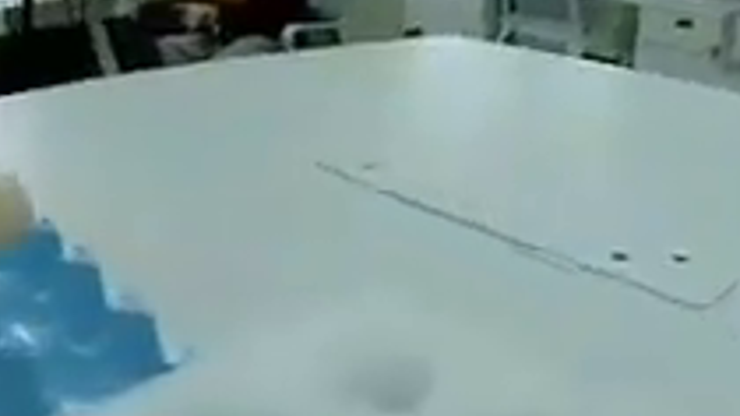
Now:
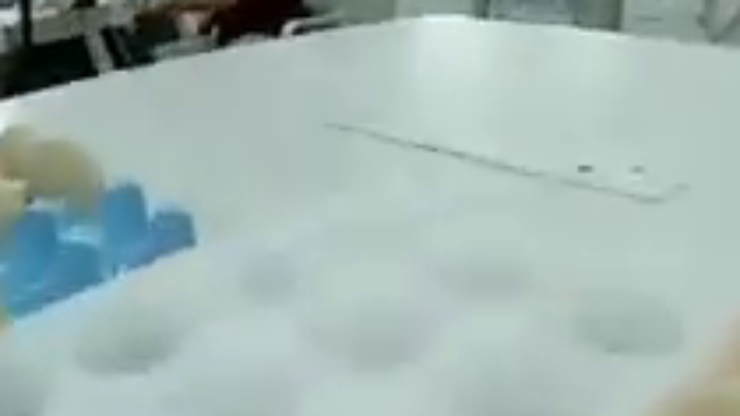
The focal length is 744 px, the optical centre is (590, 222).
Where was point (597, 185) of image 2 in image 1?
[635, 280]
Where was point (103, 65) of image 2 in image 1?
[105, 57]
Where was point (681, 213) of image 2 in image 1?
[734, 325]
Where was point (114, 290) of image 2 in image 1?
out of view
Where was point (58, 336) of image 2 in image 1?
out of view
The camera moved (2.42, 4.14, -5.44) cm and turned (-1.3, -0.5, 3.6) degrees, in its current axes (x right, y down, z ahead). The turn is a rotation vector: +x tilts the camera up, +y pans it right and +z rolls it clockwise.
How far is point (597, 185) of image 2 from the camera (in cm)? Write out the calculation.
Same point in image 1: (635, 280)
Lens distortion: small
With the camera's turn undone = (635, 280) rotated by (1.3, 0.5, -3.6) degrees = (644, 260)
Shift in y = 260 - 185 = 75 px
Pixels from centre = 260 - 222 = 38 px
Depth = (focal length * move down - pixels from centre * move ahead) / shift = (744 * 4.14 - 38 * (-5.44)) / 75 = (3080.16 - (-206.72)) / 75 = 3286.88 / 75 = 43.8 cm
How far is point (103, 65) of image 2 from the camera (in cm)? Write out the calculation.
Same point in image 1: (105, 57)
Lens distortion: too large to triangulate
Depth by eye ≈ 194.8 cm
